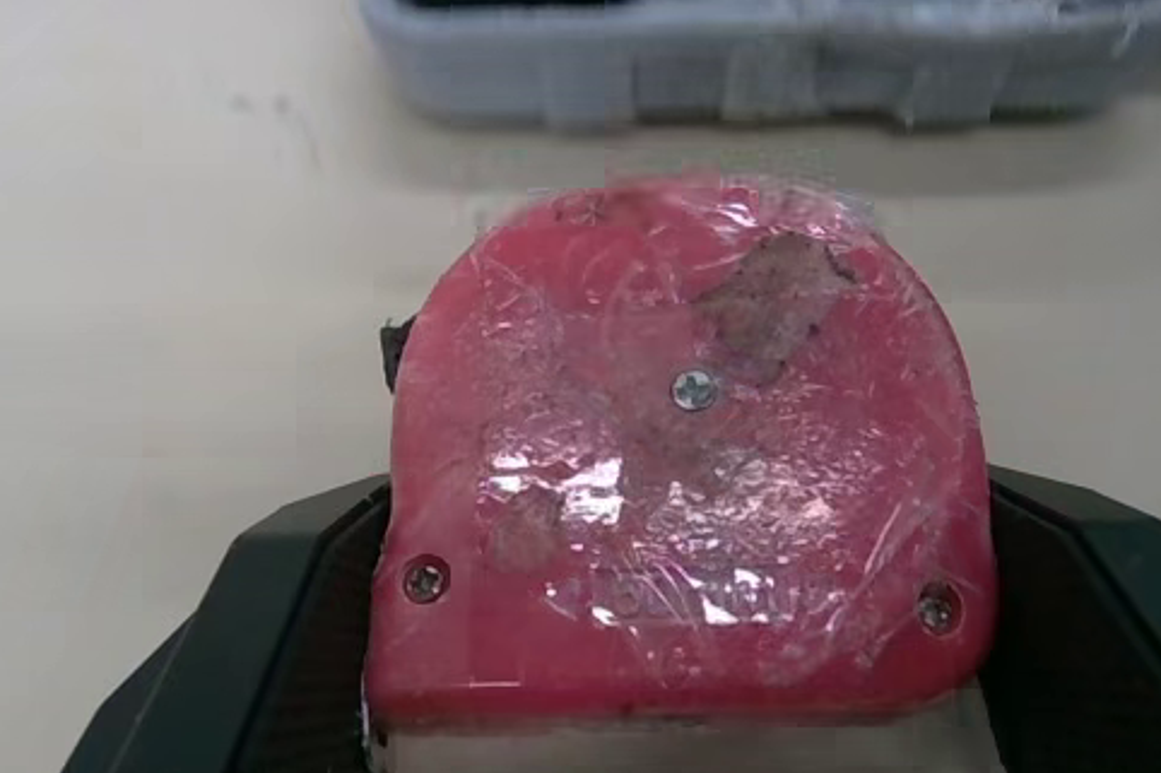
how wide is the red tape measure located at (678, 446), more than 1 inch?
Yes.
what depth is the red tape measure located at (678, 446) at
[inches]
3.4 inches.
